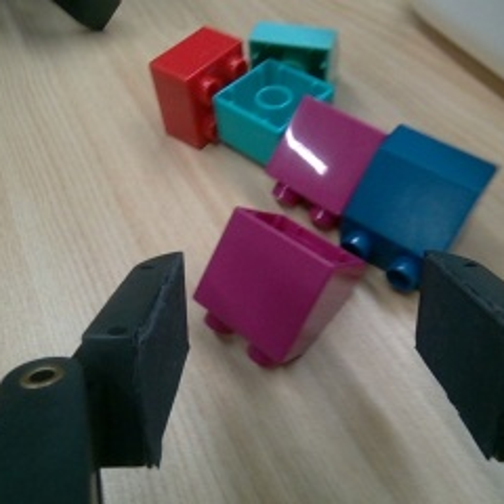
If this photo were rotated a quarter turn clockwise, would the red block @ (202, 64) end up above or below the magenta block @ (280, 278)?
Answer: above
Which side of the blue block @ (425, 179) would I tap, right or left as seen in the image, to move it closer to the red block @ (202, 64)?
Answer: right
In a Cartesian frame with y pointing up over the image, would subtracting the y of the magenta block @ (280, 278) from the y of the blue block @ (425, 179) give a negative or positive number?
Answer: positive
